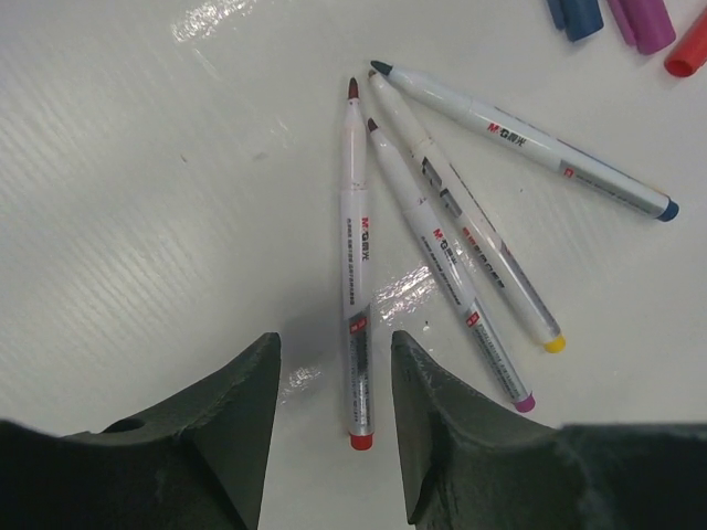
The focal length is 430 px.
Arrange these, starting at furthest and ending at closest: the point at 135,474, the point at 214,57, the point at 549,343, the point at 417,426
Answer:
the point at 549,343 → the point at 214,57 → the point at 417,426 → the point at 135,474

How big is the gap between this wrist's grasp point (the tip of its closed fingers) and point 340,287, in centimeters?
2.1

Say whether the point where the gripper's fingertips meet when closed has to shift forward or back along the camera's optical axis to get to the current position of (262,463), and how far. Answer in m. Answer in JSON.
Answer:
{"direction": "back", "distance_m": 0.028}

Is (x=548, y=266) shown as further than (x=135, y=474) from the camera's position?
Yes

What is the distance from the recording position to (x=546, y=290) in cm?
17.5

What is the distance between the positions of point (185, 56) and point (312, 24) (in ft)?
0.14

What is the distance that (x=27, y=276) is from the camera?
0.14 m

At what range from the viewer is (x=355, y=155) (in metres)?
0.14

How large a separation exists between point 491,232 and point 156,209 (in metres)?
0.12

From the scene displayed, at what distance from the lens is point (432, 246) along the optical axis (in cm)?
15.4

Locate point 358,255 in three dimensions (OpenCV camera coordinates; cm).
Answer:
(0.0, -0.5, 14.9)

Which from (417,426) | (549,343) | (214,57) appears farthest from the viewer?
(549,343)

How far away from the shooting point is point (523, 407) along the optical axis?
17.8 centimetres

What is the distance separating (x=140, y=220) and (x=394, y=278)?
90 millimetres

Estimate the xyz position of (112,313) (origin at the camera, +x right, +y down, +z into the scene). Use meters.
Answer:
(-0.084, 0.015, 0.144)

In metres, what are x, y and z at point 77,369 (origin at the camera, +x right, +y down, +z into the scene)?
(-0.097, 0.035, 0.146)

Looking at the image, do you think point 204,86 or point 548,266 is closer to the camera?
point 204,86

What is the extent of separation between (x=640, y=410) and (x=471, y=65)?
17.4cm

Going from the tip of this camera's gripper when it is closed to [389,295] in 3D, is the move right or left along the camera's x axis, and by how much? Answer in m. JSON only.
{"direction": "right", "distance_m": 0.020}

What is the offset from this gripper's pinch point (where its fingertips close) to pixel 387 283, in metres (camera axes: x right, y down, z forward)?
(0.019, -0.019, 0.013)

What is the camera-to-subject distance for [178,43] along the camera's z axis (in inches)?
5.16

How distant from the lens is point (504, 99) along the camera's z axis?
0.15 meters

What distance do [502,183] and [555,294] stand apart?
5.3 cm

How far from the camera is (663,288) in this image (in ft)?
0.61

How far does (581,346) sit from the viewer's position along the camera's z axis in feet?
0.61

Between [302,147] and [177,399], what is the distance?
0.295 ft
